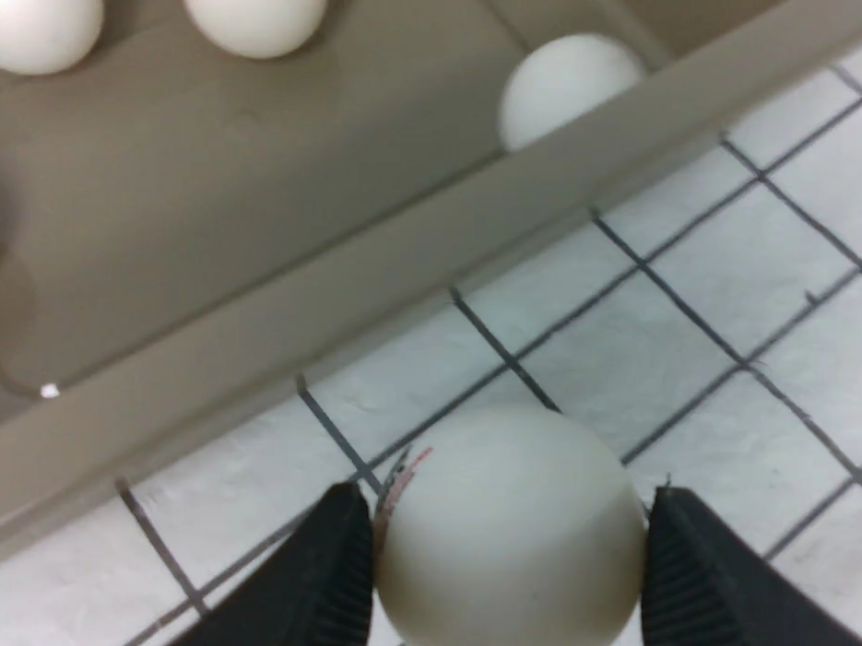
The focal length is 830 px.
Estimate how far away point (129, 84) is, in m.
0.25
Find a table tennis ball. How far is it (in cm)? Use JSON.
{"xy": [584, 67], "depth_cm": 22.3}
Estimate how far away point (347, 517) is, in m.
0.10
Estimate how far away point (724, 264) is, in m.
0.23
